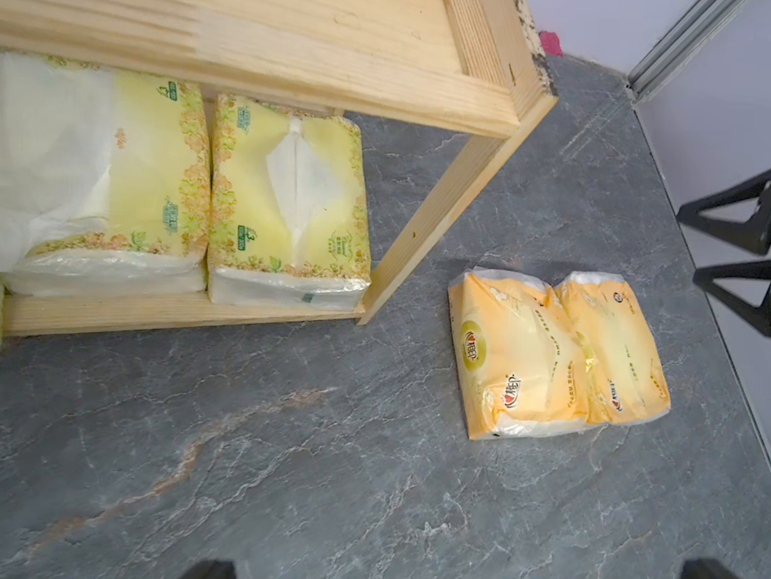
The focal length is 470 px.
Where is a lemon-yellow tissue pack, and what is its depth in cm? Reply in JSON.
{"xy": [286, 257], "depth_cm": 28.4}
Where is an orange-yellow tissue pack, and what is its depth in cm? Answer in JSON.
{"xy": [518, 349], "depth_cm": 37.7}
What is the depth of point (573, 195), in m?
0.56
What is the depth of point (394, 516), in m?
0.33
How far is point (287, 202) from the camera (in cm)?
28.8
